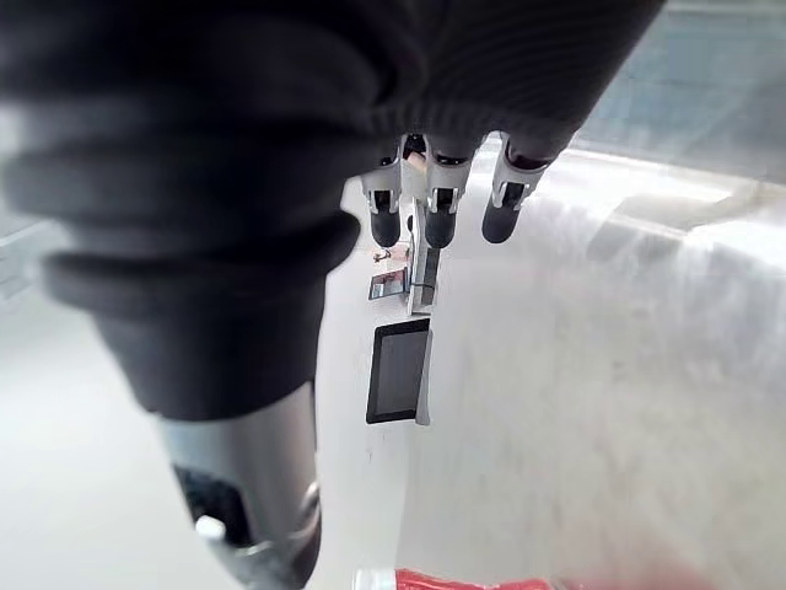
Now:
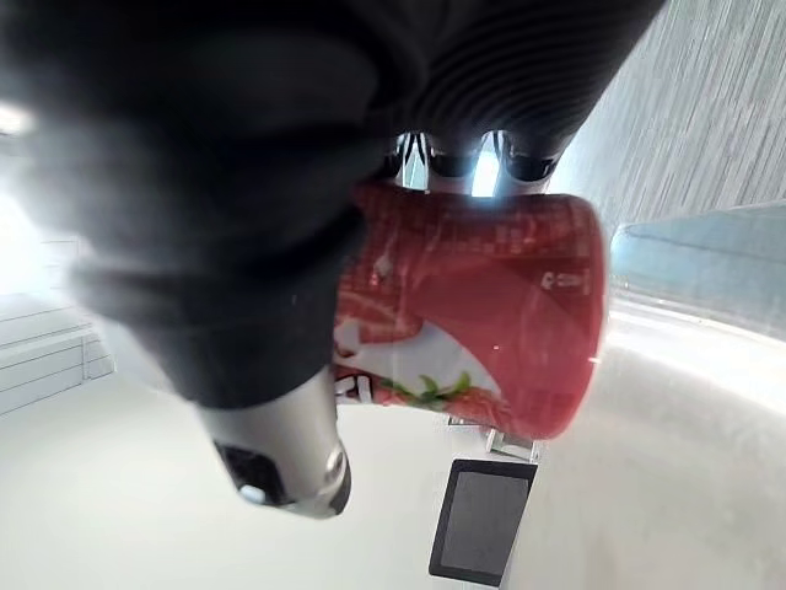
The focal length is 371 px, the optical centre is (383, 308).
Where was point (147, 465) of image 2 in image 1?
[52, 412]
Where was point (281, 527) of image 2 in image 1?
hidden
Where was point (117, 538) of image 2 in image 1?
[45, 486]
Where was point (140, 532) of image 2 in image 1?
[69, 474]
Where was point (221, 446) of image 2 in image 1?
on the gripper
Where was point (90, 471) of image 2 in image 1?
out of view
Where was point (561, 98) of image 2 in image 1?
on the gripper
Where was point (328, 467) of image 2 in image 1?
on the gripper
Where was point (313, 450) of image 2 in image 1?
on the gripper
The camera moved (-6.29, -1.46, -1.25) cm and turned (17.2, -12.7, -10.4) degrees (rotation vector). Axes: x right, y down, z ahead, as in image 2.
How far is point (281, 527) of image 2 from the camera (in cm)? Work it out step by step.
In image 1: hidden, so can't triangulate
Depth ~ 131.5 cm
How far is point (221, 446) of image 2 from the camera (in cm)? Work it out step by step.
In image 1: it moves with the camera, so can't triangulate
Depth ~ 7.1 cm
